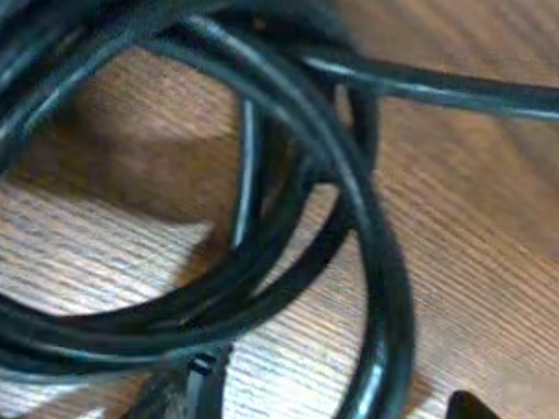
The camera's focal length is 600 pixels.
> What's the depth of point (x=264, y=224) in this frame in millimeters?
119
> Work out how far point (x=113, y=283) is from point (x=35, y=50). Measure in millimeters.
54
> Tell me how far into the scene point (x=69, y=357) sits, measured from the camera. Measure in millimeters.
96
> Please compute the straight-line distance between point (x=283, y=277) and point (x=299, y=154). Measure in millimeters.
24
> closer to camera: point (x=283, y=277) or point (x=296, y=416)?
point (x=283, y=277)
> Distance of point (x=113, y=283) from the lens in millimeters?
127
